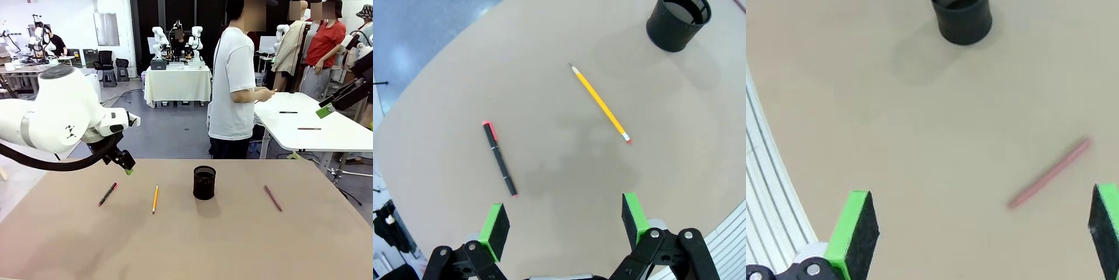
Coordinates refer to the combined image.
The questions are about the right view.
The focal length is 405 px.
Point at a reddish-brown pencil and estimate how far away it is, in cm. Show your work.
Pixel: (1049, 173)
Endpoints: (1009, 208), (1090, 139)
Size in the image = sqrt((1090 - 1009)**2 + (208 - 139)**2) = 106 px
Real size ~ 14.1 cm
Distance from the camera = focal length * real size / size in the image = 405 * 14.1 / 106 = 53.9 cm
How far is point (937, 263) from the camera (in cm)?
48.5
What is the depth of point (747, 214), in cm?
65.8
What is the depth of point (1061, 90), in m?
0.557
